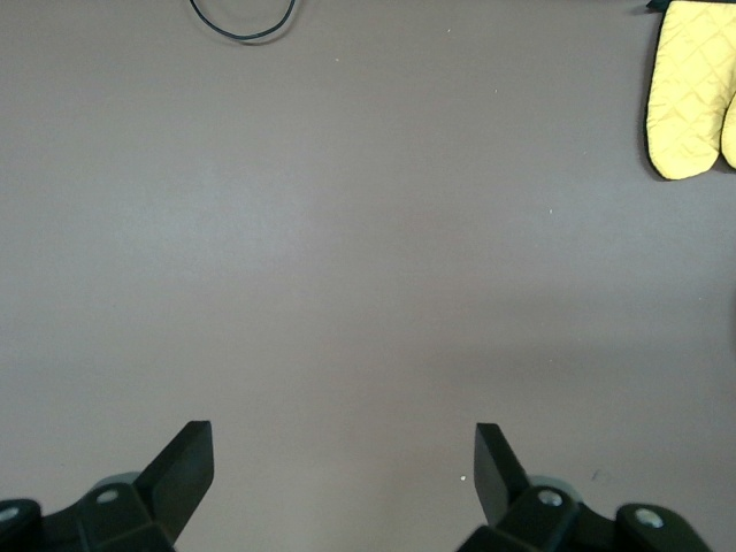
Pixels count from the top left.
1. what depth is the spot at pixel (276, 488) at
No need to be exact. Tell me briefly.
Approximately 25 in.
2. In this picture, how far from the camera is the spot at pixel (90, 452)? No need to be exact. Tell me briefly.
About 25 in from the camera.
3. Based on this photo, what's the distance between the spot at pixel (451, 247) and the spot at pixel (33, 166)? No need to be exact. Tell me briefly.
About 23 in.
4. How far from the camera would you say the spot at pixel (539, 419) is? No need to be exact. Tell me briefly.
Depth: 25 in.
